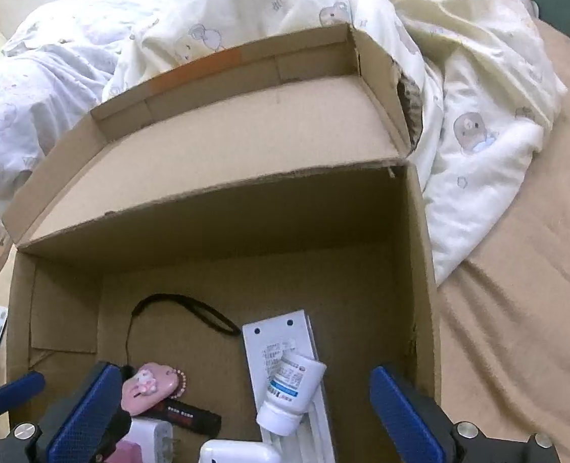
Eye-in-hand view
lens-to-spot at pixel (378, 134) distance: 14.1cm
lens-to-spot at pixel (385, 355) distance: 18.6cm
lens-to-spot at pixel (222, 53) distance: 25.2cm
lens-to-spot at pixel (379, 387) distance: 9.8cm
